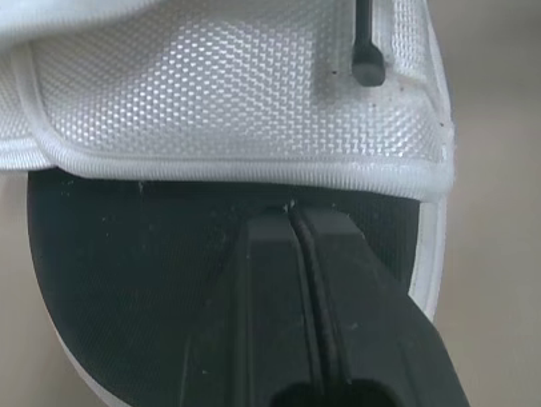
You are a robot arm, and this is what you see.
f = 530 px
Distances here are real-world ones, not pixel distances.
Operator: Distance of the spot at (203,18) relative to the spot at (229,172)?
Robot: 2.8 centimeters
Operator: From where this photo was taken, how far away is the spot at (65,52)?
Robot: 10.0 centimeters
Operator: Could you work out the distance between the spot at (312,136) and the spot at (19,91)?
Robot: 6.2 centimeters
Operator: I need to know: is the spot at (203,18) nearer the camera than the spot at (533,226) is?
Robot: yes
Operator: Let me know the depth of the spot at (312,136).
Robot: 9.1 centimeters
